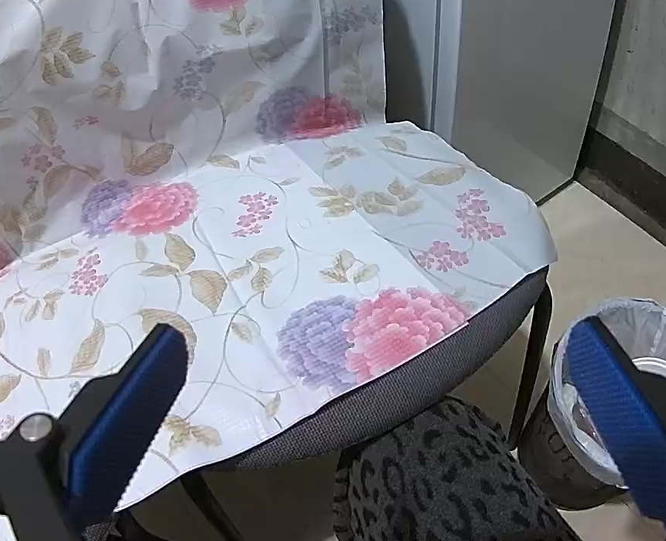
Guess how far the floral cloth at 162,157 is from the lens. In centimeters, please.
54.6 cm from the camera.
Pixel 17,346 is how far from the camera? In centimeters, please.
Approximately 38.7 cm.
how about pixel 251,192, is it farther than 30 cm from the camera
Yep.
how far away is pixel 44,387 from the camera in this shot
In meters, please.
0.351 m.
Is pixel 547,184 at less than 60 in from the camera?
Yep.
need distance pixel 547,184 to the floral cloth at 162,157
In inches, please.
Looks like 35.7 in.
